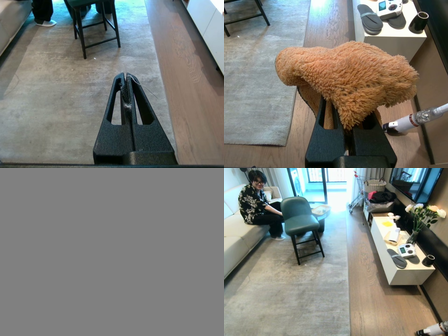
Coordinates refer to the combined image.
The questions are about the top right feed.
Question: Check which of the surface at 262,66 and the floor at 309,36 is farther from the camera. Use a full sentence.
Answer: Between the surface at 262,66 and the floor at 309,36, the more distant from the lens is the floor at 309,36.

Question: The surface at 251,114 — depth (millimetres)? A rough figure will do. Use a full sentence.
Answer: Seen from the camera, the surface at 251,114 lies at a depth of 1094mm.

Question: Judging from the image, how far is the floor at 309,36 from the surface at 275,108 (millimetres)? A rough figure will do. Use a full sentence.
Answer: The actual distance between the floor at 309,36 and the surface at 275,108 is close to 784mm.

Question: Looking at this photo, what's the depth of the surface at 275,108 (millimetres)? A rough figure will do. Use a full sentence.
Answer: The picture puts the surface at 275,108 at a depth of 1131mm.

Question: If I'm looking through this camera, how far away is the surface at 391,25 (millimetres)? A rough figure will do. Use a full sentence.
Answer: In this image, the depth of the surface at 391,25 is roughly 1028mm.

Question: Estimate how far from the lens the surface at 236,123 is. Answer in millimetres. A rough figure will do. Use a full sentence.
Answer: The estimated depth of the surface at 236,123 from the camera is 1055mm.

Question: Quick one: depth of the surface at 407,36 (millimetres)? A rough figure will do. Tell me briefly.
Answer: The camera depth at the surface at 407,36 is 1000mm.

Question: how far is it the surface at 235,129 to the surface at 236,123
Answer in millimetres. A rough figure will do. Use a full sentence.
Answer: The Euclidean distance from the surface at 235,129 to the surface at 236,123 measures 40mm.

